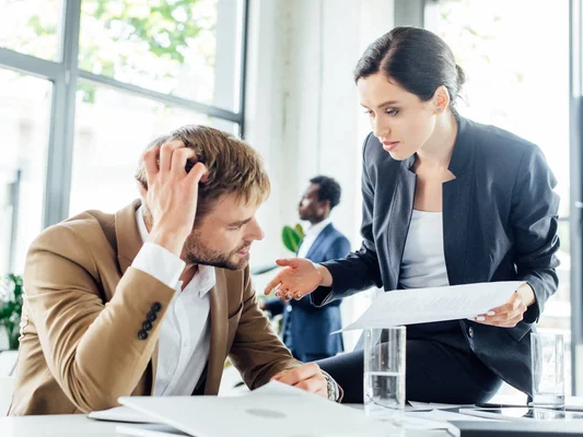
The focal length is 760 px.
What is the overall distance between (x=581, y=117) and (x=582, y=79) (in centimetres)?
24

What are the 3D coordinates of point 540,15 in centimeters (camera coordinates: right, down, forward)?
(158, -128, 480)

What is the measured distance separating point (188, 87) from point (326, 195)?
1444 mm

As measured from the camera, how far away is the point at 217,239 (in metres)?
1.35

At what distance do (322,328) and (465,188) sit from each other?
268cm

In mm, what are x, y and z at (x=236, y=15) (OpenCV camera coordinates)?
(-424, -1573, 5849)

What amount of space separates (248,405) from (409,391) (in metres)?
0.69

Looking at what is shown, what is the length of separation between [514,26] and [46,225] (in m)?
3.20

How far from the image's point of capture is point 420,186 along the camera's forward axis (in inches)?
70.5

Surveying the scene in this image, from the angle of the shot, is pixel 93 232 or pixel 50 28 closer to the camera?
pixel 93 232

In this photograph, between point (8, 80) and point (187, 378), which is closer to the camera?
point (187, 378)

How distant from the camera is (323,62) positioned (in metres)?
5.62

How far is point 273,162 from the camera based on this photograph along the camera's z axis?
5756mm

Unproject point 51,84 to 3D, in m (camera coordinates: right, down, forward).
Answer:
(-1.43, -0.80, 4.50)

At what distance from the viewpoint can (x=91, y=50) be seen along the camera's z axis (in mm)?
4736

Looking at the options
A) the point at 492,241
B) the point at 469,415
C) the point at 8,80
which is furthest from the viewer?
the point at 8,80

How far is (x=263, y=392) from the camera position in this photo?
1056 millimetres

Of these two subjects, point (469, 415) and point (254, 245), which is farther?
point (254, 245)

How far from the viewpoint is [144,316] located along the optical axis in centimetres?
108

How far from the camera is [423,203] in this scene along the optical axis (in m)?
1.76

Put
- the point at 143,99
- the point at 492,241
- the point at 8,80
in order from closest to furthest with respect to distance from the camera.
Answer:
1. the point at 492,241
2. the point at 8,80
3. the point at 143,99

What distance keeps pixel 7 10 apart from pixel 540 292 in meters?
3.76

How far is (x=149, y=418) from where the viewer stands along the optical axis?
89 cm
